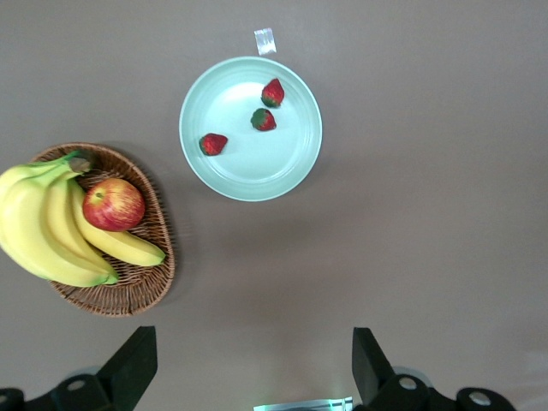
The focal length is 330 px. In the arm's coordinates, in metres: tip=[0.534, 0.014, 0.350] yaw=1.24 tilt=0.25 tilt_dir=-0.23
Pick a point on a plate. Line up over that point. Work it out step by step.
Plate: at (259, 166)
Going straight down, the gripper lands at: (263, 172)
Error right in the image ≈ -0.004 m
Error up in the image ≈ 0.009 m
Image right, in the arm's axes = (cos(yaw), sin(yaw)) = (cos(1.24), sin(1.24)) = (0.325, 0.946)
Image up, in the arm's axes = (-sin(yaw), cos(yaw)) = (-0.946, 0.325)
Move = error right · image right + error up · image up = -0.004 · (0.325, 0.946) + 0.009 · (-0.946, 0.325) = (-0.010, -0.001) m
Goal = tip + move = (0.534, 0.014) + (-0.010, -0.001) = (0.524, 0.013) m
Length of the move = √((-0.010)² + (-0.001)²) = 0.010 m
Lined up before the move (within 0.02 m)? 0.010 < 0.02, so yes
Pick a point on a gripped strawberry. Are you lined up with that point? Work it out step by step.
Gripped strawberry: at (263, 122)
Going straight down, the gripper lands at: (263, 172)
Error right in the image ≈ 0.003 m
Error up in the image ≈ 0.075 m
Image right, in the arm's axes = (cos(yaw), sin(yaw)) = (cos(1.24), sin(1.24)) = (0.325, 0.946)
Image up, in the arm's axes = (-sin(yaw), cos(yaw)) = (-0.946, 0.325)
Move = error right · image right + error up · image up = 0.003 · (0.325, 0.946) + 0.075 · (-0.946, 0.325) = (-0.070, 0.027) m
Goal = tip + move = (0.534, 0.014) + (-0.070, 0.027) = (0.464, 0.041) m
Length of the move = √((-0.070)² + 0.027²) = 0.075 m
Lined up (within 0.02 m)? 0.075 ≥ 0.02, so no
